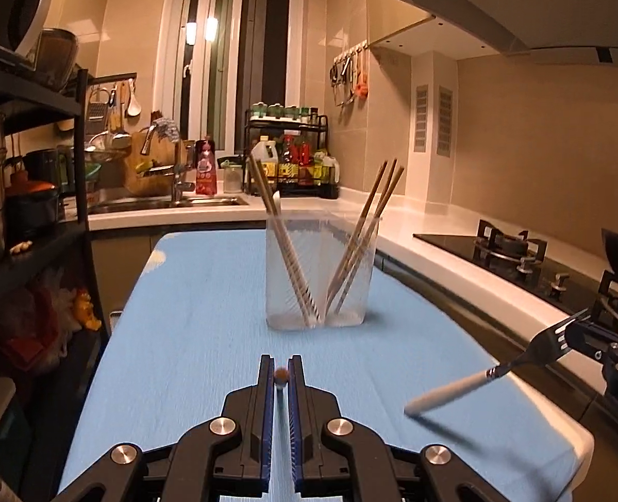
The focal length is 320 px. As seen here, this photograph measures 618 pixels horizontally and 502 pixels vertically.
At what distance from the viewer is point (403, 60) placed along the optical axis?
1177 mm

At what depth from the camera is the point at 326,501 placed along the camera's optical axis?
176 mm

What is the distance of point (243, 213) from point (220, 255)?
36.6 centimetres

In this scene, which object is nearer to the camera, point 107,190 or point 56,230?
point 56,230

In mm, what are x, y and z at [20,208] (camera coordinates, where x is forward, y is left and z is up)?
(533, 697, 131)

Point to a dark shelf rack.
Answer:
[39,279]

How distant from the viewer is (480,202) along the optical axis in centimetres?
112.3

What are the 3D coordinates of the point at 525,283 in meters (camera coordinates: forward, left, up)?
(0.503, -0.417, -0.050)

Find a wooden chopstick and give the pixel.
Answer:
[280, 375]

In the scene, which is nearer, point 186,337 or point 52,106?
point 186,337

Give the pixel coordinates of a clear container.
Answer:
[316, 269]

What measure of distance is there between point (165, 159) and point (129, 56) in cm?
64.8

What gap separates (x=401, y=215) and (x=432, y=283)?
1.942ft

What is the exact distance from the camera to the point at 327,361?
0.35 meters

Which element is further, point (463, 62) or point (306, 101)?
point (306, 101)

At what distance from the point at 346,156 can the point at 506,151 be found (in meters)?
0.70

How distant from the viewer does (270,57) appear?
151.2 centimetres

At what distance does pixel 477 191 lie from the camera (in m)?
1.13

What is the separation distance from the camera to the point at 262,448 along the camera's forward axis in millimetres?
66

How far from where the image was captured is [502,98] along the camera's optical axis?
940 mm
